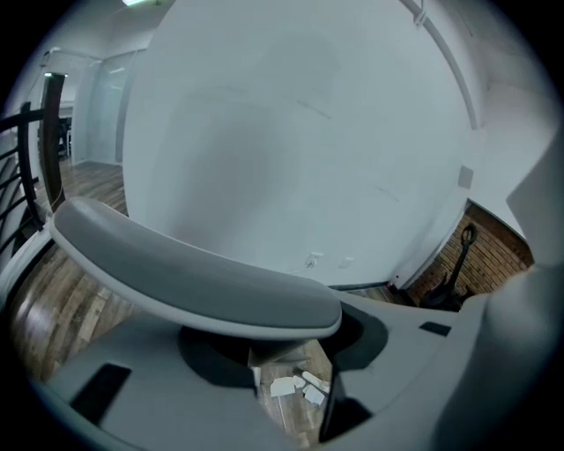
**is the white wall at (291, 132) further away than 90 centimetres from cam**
No

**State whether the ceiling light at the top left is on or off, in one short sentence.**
The ceiling light is on.

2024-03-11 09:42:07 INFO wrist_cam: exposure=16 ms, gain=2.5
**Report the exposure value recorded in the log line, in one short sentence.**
The recorded exposure is 16 ms.

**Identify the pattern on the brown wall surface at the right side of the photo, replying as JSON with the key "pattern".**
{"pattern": "brick"}

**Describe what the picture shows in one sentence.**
A fisheye view shows a grey padded part with a pale rim in front of a large white wall, with wood-look flooring, a dark railing on the left and a patch of brickwork on the right.

